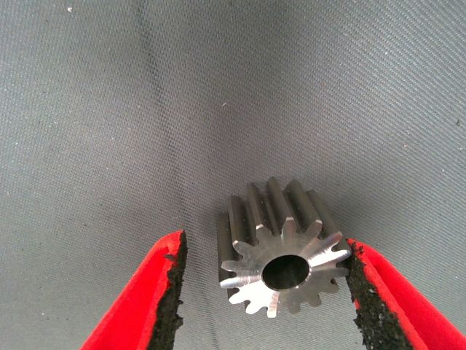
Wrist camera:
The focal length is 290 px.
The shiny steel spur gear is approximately 3.8 cm in width.
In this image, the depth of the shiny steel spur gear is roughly 8.0 cm.
